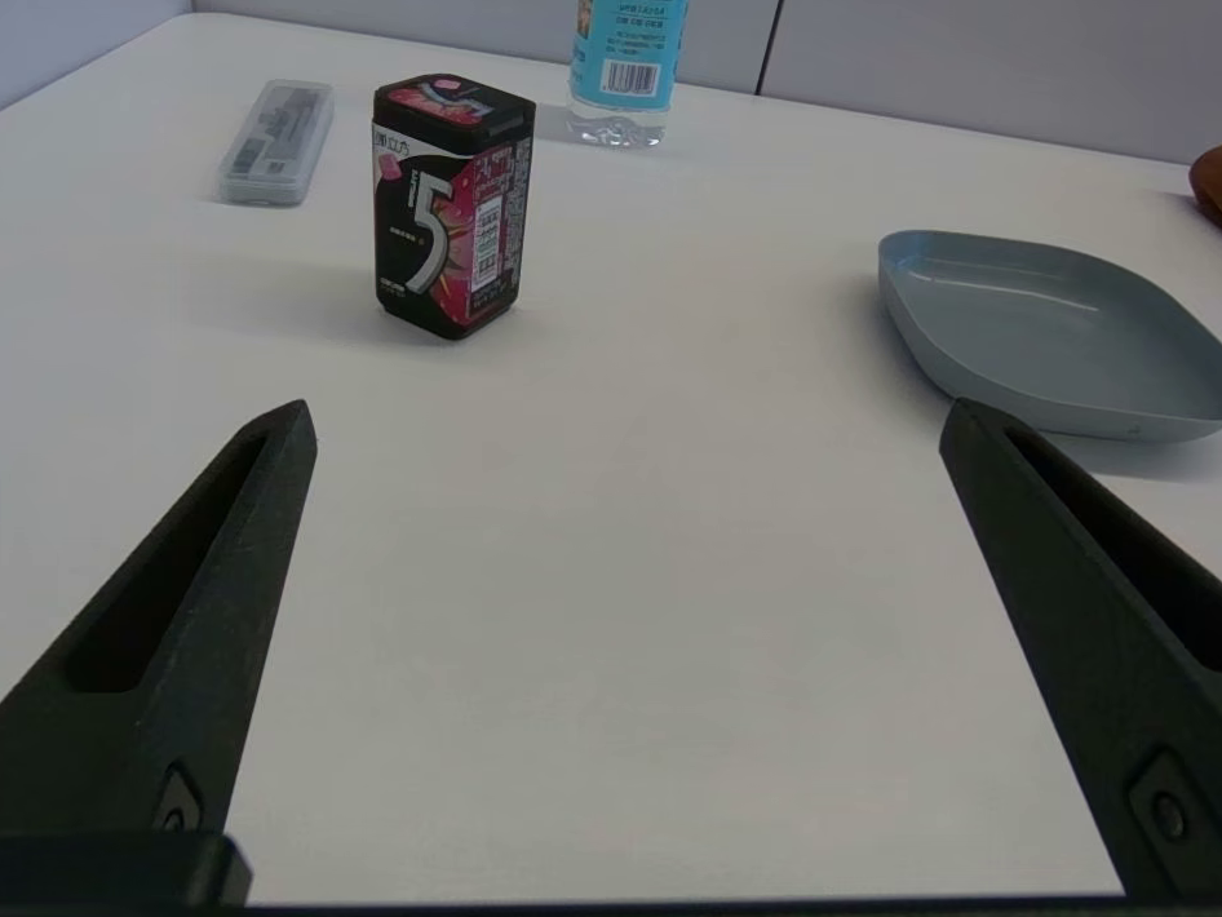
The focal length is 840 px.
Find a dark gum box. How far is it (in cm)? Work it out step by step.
Position in the image: (451, 203)
Endpoints: (440, 336), (456, 75)
Size in the image = √((456 - 440)² + (336 - 75)²) = 261 px
Real size ≈ 8.9 cm
Distance from the camera = focal length × real size / size in the image = 840 × 8.9 / 261 = 28.6 cm
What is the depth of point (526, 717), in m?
0.197
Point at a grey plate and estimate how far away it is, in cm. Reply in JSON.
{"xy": [1062, 337], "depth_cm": 36.8}
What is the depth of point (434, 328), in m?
0.310
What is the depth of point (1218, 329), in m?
0.402
